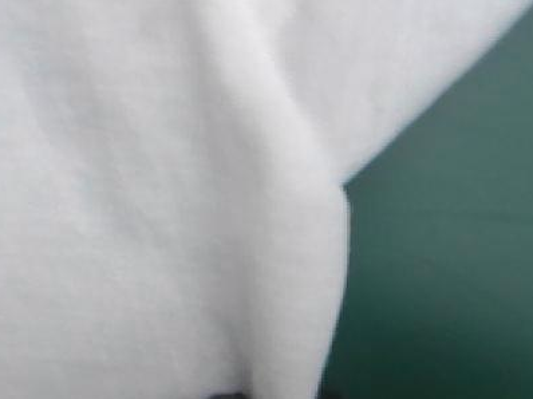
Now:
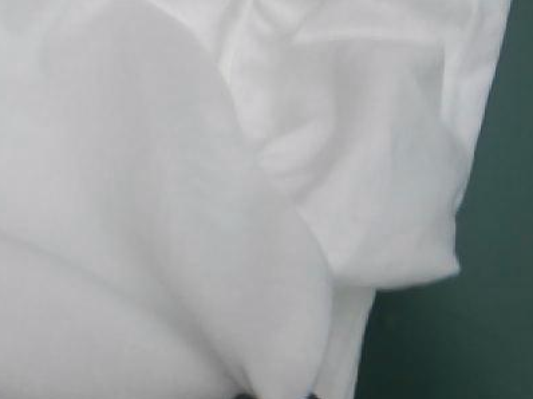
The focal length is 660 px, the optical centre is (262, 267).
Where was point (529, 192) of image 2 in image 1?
[488, 210]
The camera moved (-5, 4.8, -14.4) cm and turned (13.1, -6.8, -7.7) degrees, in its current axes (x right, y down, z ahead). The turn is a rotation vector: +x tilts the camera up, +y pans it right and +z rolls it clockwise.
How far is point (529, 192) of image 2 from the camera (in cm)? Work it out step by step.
Same point in image 1: (488, 210)
Lens distortion: small
Corrected for the turn = (488, 210) rotated by (-13.1, 6.8, 7.7) degrees = (579, 401)
Parallax in y = 401 - 192 = 209 px
Pixels from centre = 401 - 267 = 134 px
Depth = (focal length * move down - pixels from centre * move ahead) / parallax = (660 * 4.8 - 134 * (-14.4)) / 209 = (3168 - (-1929.6)) / 209 = 5097.6 / 209 = 24.4 cm
